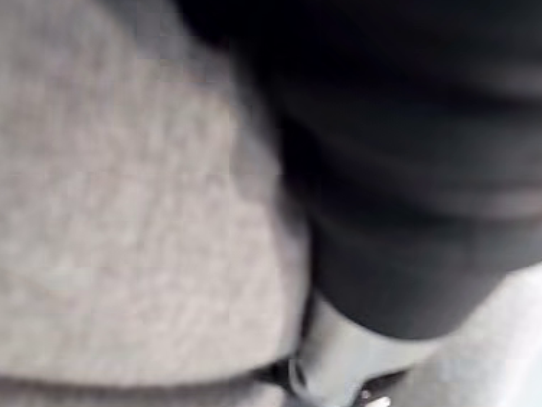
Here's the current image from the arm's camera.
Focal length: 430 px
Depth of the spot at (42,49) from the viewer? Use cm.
Approximately 5.1 cm.
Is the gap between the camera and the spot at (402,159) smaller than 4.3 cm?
no
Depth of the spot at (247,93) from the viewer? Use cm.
Looks like 6.5 cm.
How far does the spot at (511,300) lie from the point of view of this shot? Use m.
Roughly 0.085 m from the viewpoint.
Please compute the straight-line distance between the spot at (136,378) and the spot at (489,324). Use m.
I'd say 0.069 m.
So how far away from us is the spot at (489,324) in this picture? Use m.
0.088 m.
